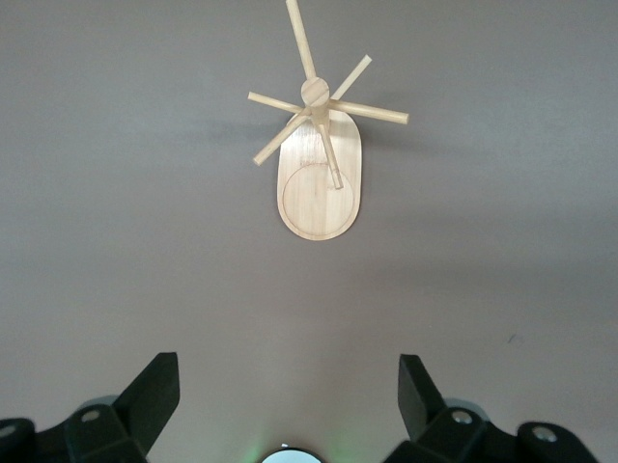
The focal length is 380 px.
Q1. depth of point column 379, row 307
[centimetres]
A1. 66.2 cm

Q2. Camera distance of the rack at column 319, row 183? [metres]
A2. 0.619 m

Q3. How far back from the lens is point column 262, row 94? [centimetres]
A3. 60.7 cm

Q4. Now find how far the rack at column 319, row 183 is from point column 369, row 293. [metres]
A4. 0.212 m

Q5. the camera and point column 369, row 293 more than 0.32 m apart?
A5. Yes

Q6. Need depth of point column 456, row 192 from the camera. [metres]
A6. 0.621 m

